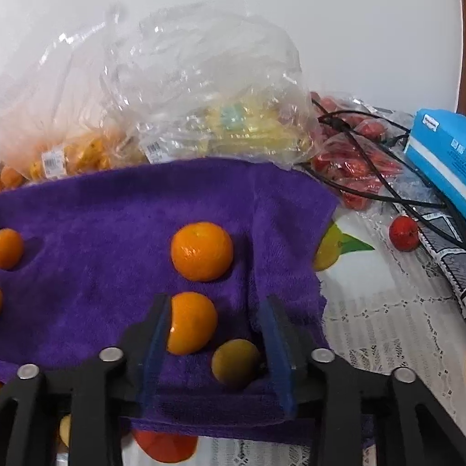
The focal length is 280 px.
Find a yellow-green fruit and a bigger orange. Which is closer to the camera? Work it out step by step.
Yellow-green fruit: pixel (237, 363), depth: about 12.4 cm
Bigger orange: pixel (201, 250), depth: about 17.5 cm
Depths: 12.4 < 17.5
Answer: yellow-green fruit
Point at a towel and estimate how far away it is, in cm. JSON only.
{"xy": [102, 211], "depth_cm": 26.6}
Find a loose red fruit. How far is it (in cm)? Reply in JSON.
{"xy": [404, 232], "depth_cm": 18.0}
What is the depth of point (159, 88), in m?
0.222
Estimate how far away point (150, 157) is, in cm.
28.2
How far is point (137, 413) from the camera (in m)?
0.064
